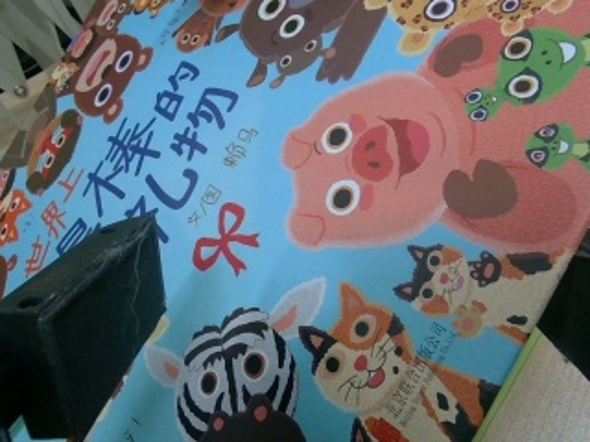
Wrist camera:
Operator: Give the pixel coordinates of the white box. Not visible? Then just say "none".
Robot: none
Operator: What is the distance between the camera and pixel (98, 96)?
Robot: It's 19.1 centimetres away.
